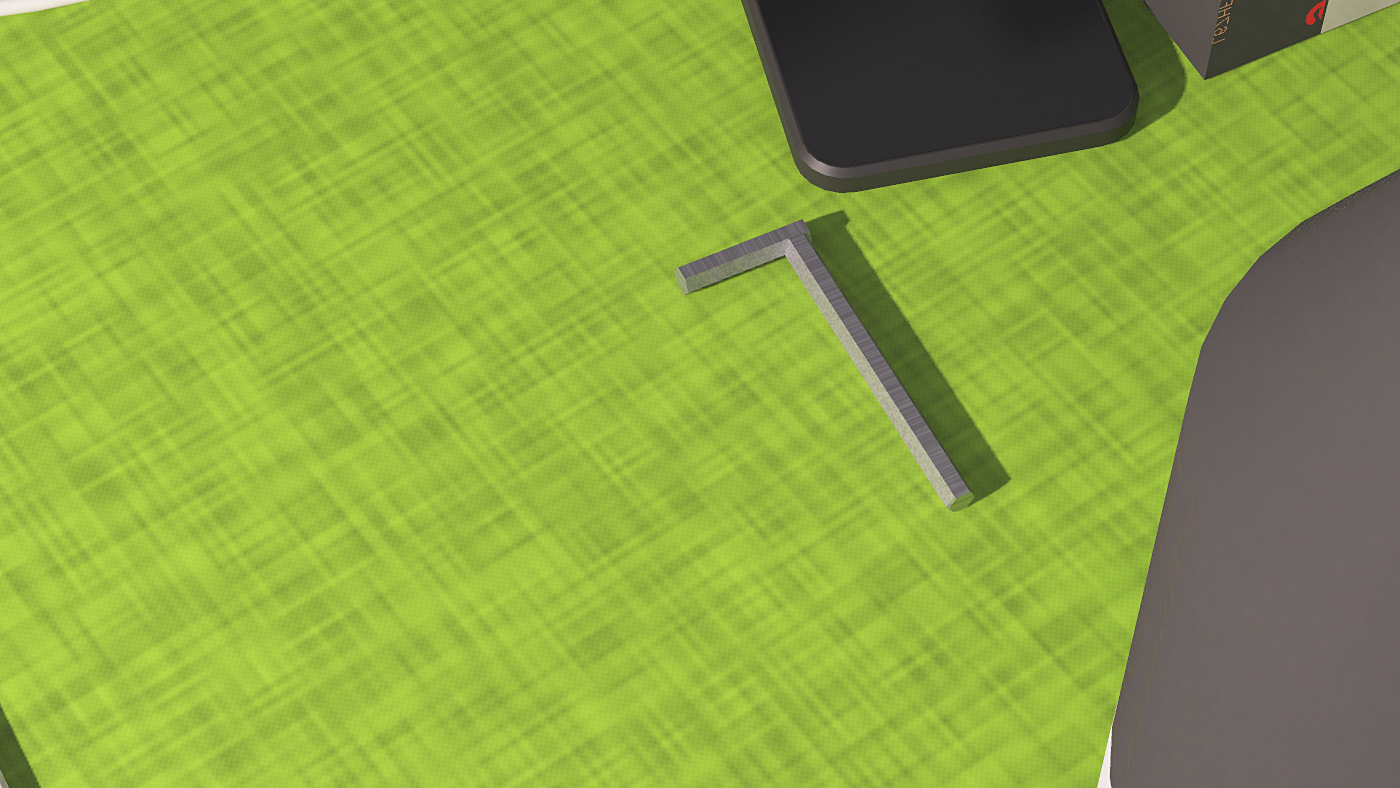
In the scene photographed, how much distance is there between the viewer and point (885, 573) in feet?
2.06

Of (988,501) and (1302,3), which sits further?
(1302,3)

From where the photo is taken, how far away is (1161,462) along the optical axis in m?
0.64

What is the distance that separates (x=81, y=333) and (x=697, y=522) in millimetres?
134

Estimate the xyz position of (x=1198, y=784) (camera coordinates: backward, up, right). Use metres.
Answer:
(-0.384, -0.047, 0.060)

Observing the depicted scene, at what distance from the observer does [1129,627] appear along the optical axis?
62.0 cm

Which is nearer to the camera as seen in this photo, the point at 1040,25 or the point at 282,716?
the point at 282,716

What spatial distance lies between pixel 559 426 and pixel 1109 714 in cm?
12.5

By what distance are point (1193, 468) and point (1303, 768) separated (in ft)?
0.12

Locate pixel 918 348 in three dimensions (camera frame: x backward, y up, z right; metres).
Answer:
(-0.658, 0.009, 0.045)

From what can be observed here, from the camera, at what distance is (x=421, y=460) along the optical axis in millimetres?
641

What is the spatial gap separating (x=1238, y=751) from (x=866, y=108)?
1.088 ft

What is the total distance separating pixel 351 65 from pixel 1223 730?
0.37 metres

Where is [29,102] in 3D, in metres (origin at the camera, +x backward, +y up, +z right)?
(-0.693, 0.063, -0.145)

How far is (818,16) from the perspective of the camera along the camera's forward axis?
0.70 meters

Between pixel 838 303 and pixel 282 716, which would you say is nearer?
pixel 282 716

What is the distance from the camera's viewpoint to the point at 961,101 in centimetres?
68.5

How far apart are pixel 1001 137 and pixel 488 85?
0.11 m

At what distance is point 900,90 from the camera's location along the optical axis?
0.69 meters

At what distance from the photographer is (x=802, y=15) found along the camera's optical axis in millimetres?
698

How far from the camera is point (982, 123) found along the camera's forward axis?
26.82 inches
